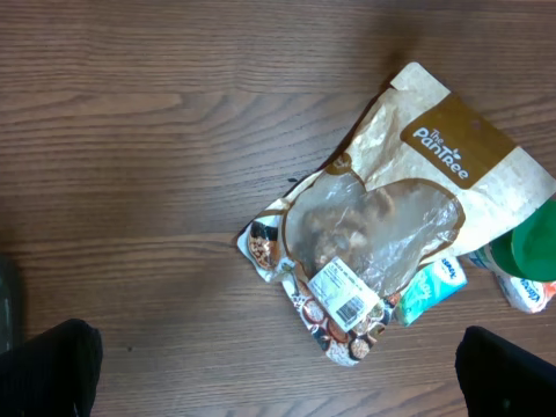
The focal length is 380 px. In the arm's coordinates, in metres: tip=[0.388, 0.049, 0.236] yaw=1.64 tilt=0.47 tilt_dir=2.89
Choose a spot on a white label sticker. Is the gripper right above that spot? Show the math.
White label sticker: pixel (348, 299)
Where the gripper would land: (232, 245)
Error right in the picture: about 0.087 m
Error up in the picture: about -0.037 m
Picture right, in the arm's axes = (cos(yaw), sin(yaw)) = (cos(1.64), sin(1.64)) = (-0.069, 0.998)
Picture up, in the arm's axes = (-sin(yaw), cos(yaw)) = (-0.998, -0.069)
Move = error right * picture right + error up * picture up = 0.087 * (-0.069, 0.998) + (-0.037) * (-0.998, -0.069) = (0.031, 0.089) m
Target = tip + move = (0.388, 0.049) + (0.031, 0.089) = (0.419, 0.138) m
Distance to move = sqrt(0.031^2 + 0.089^2) = 0.094 m
Lined up (within 0.02 m)? 0.094 >= 0.02, so no
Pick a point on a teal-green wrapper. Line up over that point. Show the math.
Teal-green wrapper: pixel (440, 279)
Where the gripper would land: (232, 245)
Error right in the picture: about 0.182 m
Error up in the picture: about -0.030 m
Picture right, in the arm's axes = (cos(yaw), sin(yaw)) = (cos(1.64), sin(1.64)) = (-0.069, 0.998)
Picture up, in the arm's axes = (-sin(yaw), cos(yaw)) = (-0.998, -0.069)
Move = error right * picture right + error up * picture up = 0.182 * (-0.069, 0.998) + (-0.030) * (-0.998, -0.069) = (0.017, 0.184) m
Target = tip + move = (0.388, 0.049) + (0.017, 0.184) = (0.405, 0.233) m
Distance to move = sqrt(0.017^2 + 0.184^2) = 0.185 m
Lined up before the move (within 0.02 m)? 0.185 >= 0.02, so no
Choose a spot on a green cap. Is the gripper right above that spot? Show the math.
Green cap: pixel (538, 250)
Where the gripper would land: (232, 245)
Error right in the picture: about 0.230 m
Error up in the picture: about 0.001 m
Picture right, in the arm's axes = (cos(yaw), sin(yaw)) = (cos(1.64), sin(1.64)) = (-0.069, 0.998)
Picture up, in the arm's axes = (-sin(yaw), cos(yaw)) = (-0.998, -0.069)
Move = error right * picture right + error up * picture up = 0.230 * (-0.069, 0.998) + 0.001 * (-0.998, -0.069) = (-0.017, 0.229) m
Target = tip + move = (0.388, 0.049) + (-0.017, 0.229) = (0.371, 0.278) m
Distance to move = sqrt((-0.017)^2 + 0.229^2) = 0.230 m
Lined up (within 0.02 m)? 0.230 >= 0.02, so no
